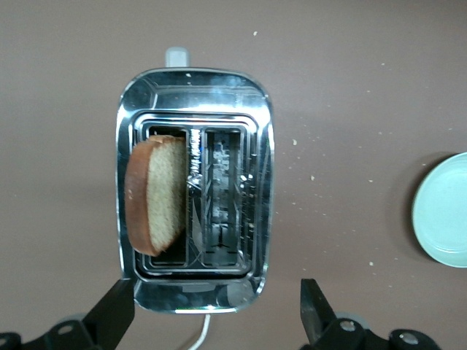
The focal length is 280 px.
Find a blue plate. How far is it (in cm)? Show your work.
Location: (440, 203)
Edges: (439, 164), (439, 261)
Size in pixels = 261 - 164 = 97 px
Real size ≈ 16.7 cm
Depth = focal length · real size / size in pixels = 280 · 16.7 / 97 = 48.2 cm
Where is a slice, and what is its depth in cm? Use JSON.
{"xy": [156, 169], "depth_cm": 24.3}
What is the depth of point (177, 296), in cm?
28.7
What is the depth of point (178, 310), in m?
0.29
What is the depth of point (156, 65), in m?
0.43
